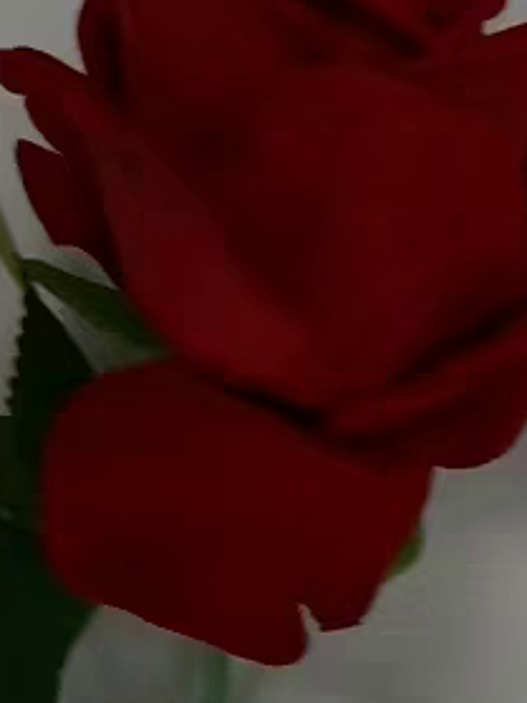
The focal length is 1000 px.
<question>In this picture, how far from the camera is point (6, 676)? [cm] Number only.</question>
<answer>15.7</answer>
<question>between point (11, 593) and point (223, 427) which is further from camera</question>
<answer>point (11, 593)</answer>
<question>Roughly how much farther back than point (182, 522) is point (281, 696)? [cm] Number only.</question>
<answer>5.0</answer>
<question>What's the distance to point (452, 560) from the camera position? [cm] Number only.</question>
<answer>16.6</answer>
<question>Distance of point (3, 220) from the lens? [cm] Number only.</question>
<answer>19.6</answer>
<question>Point (281, 696) to point (182, 522), how far? [cm] Number only.</question>
<answer>6.5</answer>
